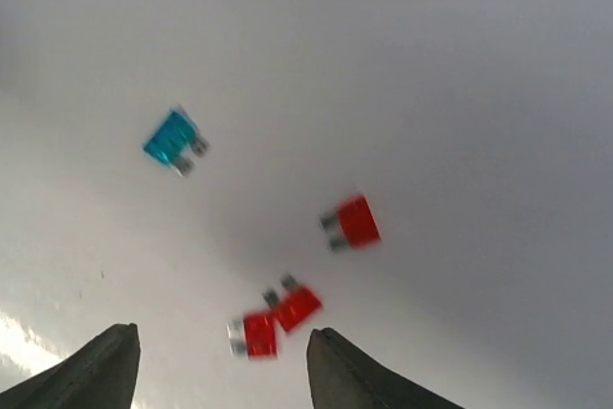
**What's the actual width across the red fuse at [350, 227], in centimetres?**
I'd say 1.9 centimetres.

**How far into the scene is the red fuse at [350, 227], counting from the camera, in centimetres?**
That's 19.9 centimetres.

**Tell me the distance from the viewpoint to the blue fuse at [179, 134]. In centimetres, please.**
Somewhere near 19.3 centimetres.

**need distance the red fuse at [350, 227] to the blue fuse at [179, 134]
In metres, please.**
Straight line: 0.075 metres.

